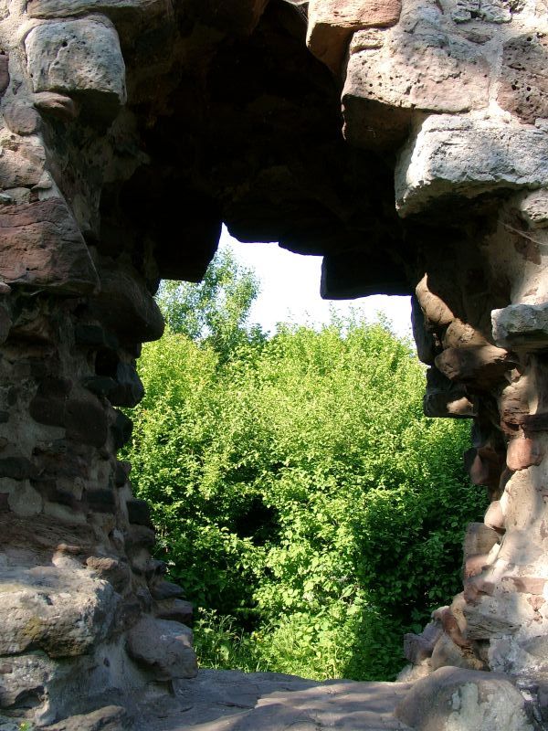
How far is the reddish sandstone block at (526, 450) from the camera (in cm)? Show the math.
Edges: (523, 433), (523, 469)
Actual size ≈ 14.6 cm
Size in the image = 469 - 433 = 36 px
Focal length ≈ 720 px
Distance from the camera = focal length * actual size / size in the image = 720 * 14.6 / 36 = 292.0 cm
